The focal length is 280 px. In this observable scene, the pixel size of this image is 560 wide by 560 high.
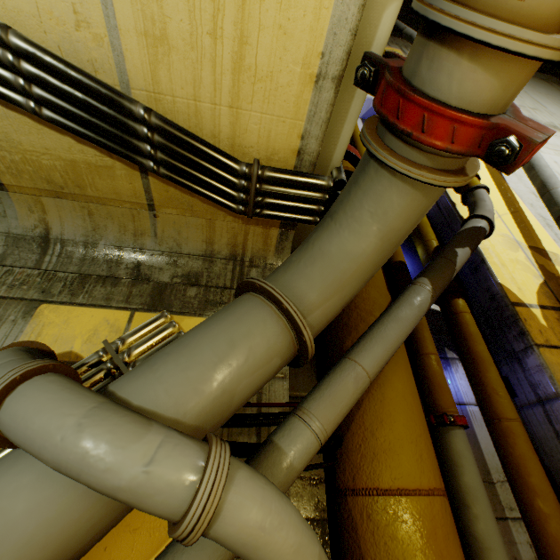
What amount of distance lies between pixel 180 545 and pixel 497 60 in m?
2.31

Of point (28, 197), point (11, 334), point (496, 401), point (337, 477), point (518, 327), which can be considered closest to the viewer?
point (337, 477)

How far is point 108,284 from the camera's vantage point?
2299 millimetres

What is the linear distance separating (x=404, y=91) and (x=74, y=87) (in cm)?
168

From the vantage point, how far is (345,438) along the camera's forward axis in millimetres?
1838

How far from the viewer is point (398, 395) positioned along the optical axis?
6.28ft

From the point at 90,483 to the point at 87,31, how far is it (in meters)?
1.98

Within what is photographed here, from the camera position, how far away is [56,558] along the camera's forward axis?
0.96 metres

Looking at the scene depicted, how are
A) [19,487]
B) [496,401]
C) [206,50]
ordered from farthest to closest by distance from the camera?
[496,401] → [206,50] → [19,487]

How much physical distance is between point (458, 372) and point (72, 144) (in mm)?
3838

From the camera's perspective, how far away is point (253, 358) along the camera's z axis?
1.43 m

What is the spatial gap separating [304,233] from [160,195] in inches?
49.4

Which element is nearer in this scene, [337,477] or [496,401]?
[337,477]

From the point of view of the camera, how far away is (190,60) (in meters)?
1.51

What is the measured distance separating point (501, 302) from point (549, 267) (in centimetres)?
109

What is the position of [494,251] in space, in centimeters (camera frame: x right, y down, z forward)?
(265, -36, 353)

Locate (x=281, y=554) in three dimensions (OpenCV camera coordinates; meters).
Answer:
(0.00, 0.97, 1.00)

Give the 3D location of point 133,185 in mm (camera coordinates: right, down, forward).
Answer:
(-1090, -705, 2114)

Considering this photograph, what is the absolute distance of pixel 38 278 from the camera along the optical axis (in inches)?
87.2

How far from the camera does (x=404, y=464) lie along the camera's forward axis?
1.66 metres

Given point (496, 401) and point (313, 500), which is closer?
point (313, 500)

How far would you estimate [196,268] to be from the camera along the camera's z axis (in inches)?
98.3

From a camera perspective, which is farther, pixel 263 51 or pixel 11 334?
pixel 11 334
